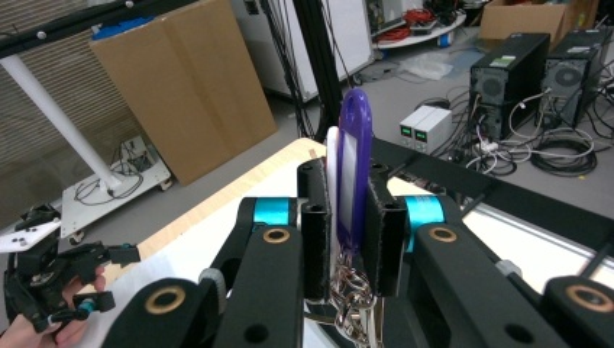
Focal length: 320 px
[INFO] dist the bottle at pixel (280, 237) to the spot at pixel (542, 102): Not found.
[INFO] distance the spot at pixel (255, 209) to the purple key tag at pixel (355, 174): 0.030 m.
